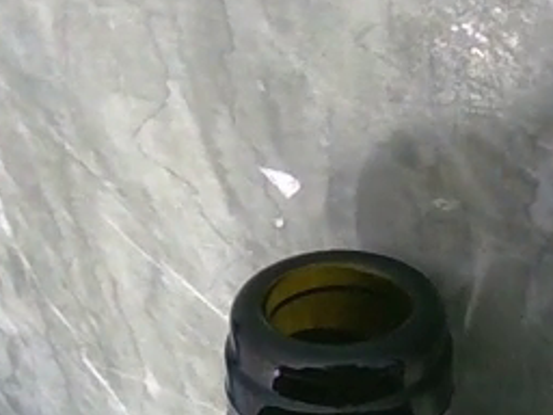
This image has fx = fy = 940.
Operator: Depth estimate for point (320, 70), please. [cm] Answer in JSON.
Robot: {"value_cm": 11.7}
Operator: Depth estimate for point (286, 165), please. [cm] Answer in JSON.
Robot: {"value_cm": 13.2}
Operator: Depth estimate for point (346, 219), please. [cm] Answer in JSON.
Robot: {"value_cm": 13.0}
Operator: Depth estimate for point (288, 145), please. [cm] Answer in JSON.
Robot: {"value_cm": 12.9}
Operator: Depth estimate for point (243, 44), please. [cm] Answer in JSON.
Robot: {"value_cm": 12.3}
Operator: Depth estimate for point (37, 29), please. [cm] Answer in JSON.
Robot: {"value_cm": 15.0}
